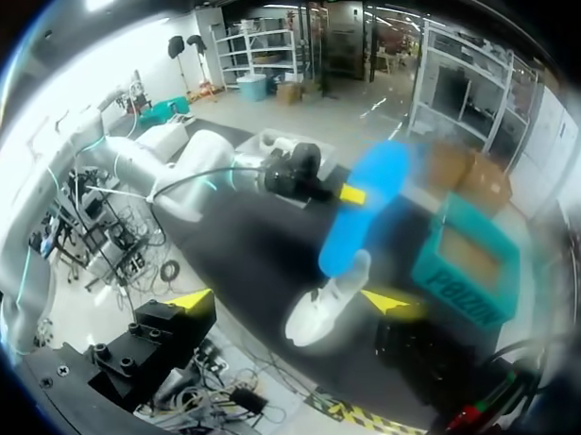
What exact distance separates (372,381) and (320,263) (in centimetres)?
37.8

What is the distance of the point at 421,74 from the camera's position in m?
1.70

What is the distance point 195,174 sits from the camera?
12.85 inches

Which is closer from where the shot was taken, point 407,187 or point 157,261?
point 157,261

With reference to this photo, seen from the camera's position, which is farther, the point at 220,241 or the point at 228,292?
the point at 220,241

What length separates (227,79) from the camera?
3.94m

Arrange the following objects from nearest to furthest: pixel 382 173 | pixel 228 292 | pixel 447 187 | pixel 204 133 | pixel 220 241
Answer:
pixel 382 173, pixel 204 133, pixel 228 292, pixel 220 241, pixel 447 187

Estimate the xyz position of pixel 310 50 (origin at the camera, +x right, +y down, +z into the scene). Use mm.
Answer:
(341, -2802, 2459)

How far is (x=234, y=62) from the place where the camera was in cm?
361.8

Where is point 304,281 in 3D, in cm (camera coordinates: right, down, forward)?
(4.0, 18.2, 54.4)

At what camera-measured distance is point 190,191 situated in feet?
1.08

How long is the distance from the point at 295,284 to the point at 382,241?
31.4 centimetres

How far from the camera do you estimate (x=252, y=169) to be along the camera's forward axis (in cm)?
38.9

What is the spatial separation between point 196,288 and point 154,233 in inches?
31.32

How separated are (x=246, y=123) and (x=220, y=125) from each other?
1.85 meters

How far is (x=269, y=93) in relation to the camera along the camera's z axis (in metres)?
3.52

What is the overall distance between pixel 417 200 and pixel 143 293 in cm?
266.2

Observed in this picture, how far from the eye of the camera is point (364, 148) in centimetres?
222.9

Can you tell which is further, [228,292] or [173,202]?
[228,292]

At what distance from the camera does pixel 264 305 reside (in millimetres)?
510

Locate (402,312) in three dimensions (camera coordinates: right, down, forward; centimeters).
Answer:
(4.8, 4.0, 6.8)

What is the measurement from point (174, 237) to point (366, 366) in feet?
2.53

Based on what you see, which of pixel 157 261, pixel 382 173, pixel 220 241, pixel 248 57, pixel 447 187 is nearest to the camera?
pixel 382 173
